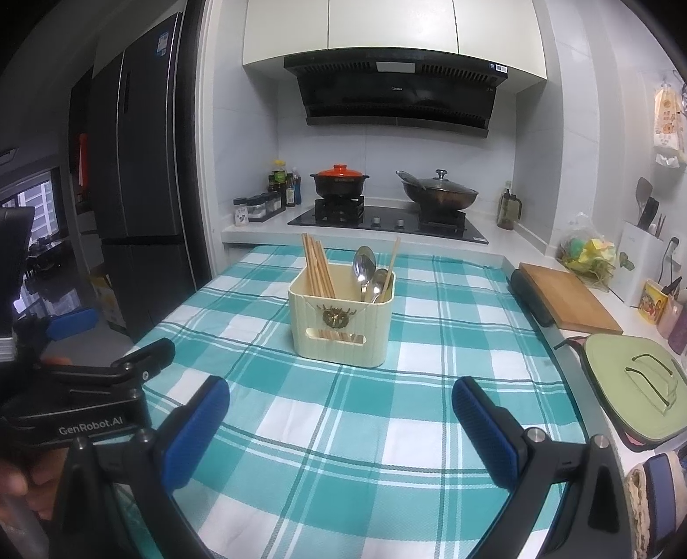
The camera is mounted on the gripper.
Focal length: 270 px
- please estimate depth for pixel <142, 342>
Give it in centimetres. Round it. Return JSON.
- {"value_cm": 44}
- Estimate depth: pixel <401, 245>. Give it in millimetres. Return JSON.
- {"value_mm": 839}
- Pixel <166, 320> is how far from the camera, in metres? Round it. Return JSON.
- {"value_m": 0.52}
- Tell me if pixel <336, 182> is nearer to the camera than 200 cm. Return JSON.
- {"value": true}
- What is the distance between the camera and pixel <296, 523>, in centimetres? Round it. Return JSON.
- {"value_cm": 19}
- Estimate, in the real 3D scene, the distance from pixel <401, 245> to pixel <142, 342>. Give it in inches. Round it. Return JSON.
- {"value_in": 30}
